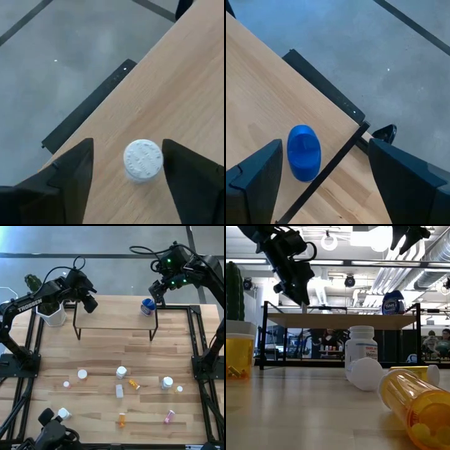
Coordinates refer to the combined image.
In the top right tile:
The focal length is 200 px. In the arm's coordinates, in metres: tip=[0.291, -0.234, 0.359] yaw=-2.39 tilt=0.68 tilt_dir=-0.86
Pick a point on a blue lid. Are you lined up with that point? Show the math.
Blue lid: pixel (305, 152)
Going straight down, the gripper lands at: (314, 163)
Offset right in the image ≈ -0.010 m
Offset up in the image ≈ 0.012 m
Image right, in the arm's axes = (cos(yaw), sin(yaw)) = (cos(-2.39), sin(-2.39)) = (-0.731, -0.683)
Image up, in the arm's axes = (-sin(yaw), cos(yaw)) = (0.683, -0.731)
Move = offset right × image right + offset up × image up = -0.010 × (-0.731, -0.683) + 0.012 × (0.683, -0.731) = (0.016, -0.002) m
Target = tip + move = (0.291, -0.234) + (0.016, -0.002) = (0.307, -0.236) m
Distance to move = √(0.016² + (-0.002)²) = 0.016 m
Lined up (within 0.02 m)? 0.016 < 0.02, so yes
